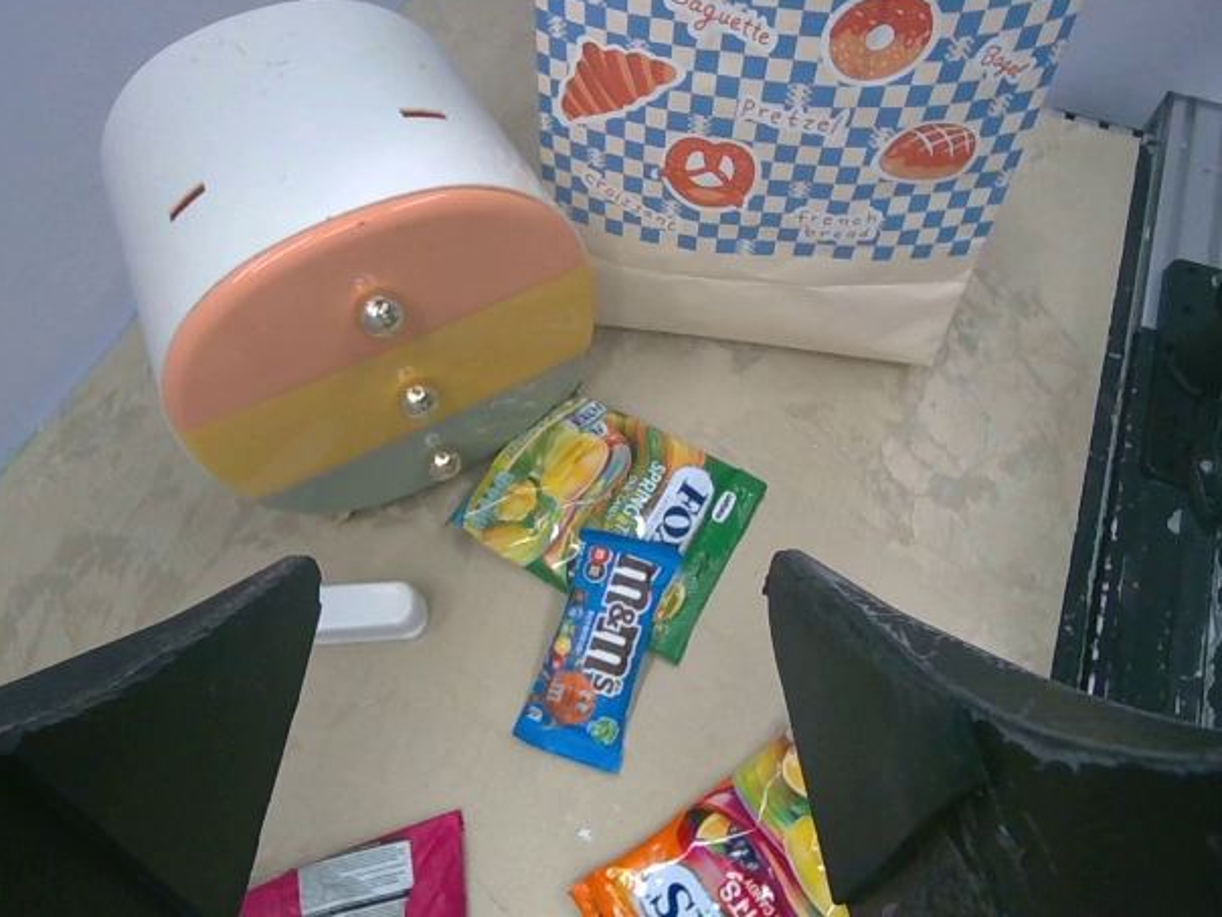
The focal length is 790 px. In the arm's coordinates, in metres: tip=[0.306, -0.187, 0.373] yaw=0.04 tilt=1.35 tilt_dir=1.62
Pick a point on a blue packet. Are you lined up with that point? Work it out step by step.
Blue packet: pixel (581, 695)
Where the gripper would land if lowered vertically: (602, 786)
Offset right in the picture ≈ -0.011 m
Offset up in the picture ≈ 0.047 m
Picture right, in the arm's axes = (cos(yaw), sin(yaw)) = (cos(0.04), sin(0.04)) = (0.999, 0.040)
Picture up, in the arm's axes = (-sin(yaw), cos(yaw)) = (-0.040, 0.999)
Move = offset right × picture right + offset up × picture up = -0.011 × (0.999, 0.040) + 0.047 × (-0.040, 0.999) = (-0.013, 0.047) m
New position = tip + move = (0.306, -0.187) + (-0.013, 0.047) = (0.293, -0.140) m
Length of the move = √((-0.013)² + 0.047²) = 0.049 m
Lined up (within 0.02 m)? 0.049 ≥ 0.02, so no
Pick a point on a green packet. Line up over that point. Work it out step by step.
Green packet: pixel (589, 466)
Where the gripper would land if lowered vertically: (602, 786)
Offset right in the picture ≈ -0.004 m
Offset up in the picture ≈ 0.187 m
Picture right, in the arm's axes = (cos(yaw), sin(yaw)) = (cos(0.04), sin(0.04)) = (0.999, 0.040)
Picture up, in the arm's axes = (-sin(yaw), cos(yaw)) = (-0.040, 0.999)
Move = offset right × picture right + offset up × picture up = -0.004 × (0.999, 0.040) + 0.187 × (-0.040, 0.999) = (-0.011, 0.187) m
New position = tip + move = (0.306, -0.187) + (-0.011, 0.187) = (0.295, 0.000) m
Length of the move = √((-0.011)² + 0.187²) = 0.187 m
Lined up before moving (within 0.02 m)? 0.187 ≥ 0.02, so no
